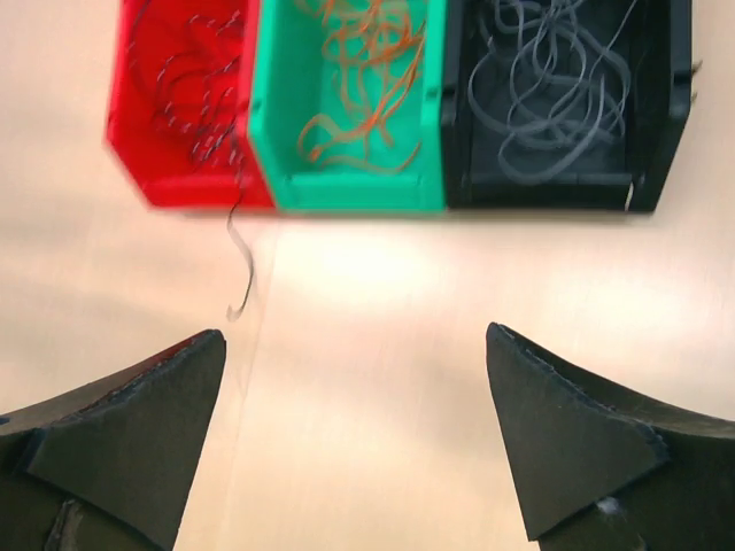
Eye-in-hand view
### How much further along its pointing direction must the tool tip go to reach the level of the black bin at pixel <613, 177> (centimeters)? Round it.
12 cm

### Quick sanity check: is the red bin at pixel <177, 119> closer than 60 cm to the end effector tips? Return a boolean.
true

### Side offset from my fingertips to the black bin at pixel <613, 177> (centimeters)? Round it.
14 cm right

